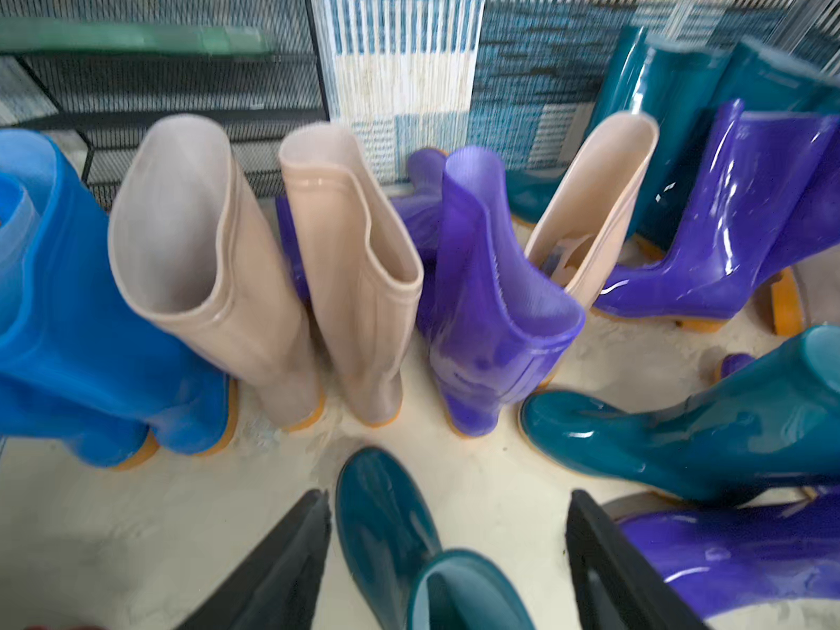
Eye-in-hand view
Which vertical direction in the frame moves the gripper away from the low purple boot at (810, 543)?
up
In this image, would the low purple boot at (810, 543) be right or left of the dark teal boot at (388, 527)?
right
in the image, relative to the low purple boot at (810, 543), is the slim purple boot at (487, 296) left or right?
left
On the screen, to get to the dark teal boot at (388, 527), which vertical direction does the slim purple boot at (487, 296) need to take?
down
